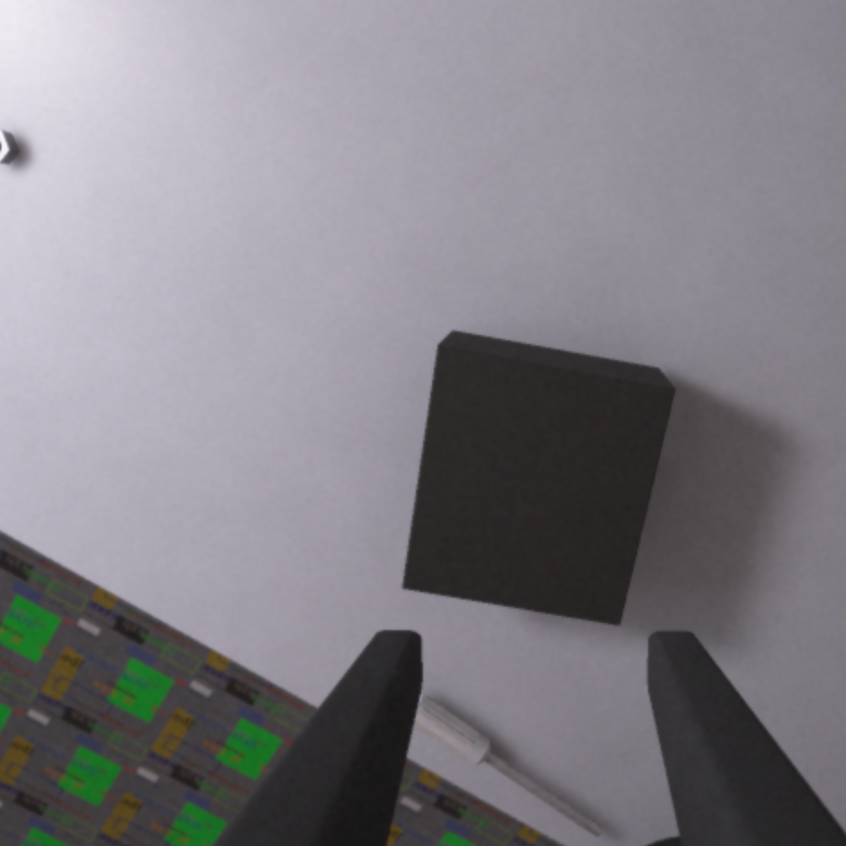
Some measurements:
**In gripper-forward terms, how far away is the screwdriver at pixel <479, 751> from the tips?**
Approx. 21.6 centimeters.

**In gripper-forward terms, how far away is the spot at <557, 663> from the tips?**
Approx. 22.7 centimeters.

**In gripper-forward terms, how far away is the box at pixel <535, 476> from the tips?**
Approx. 17.6 centimeters.

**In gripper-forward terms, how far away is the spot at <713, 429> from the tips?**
Approx. 22.2 centimeters.

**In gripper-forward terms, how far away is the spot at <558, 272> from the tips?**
Approx. 22.0 centimeters.

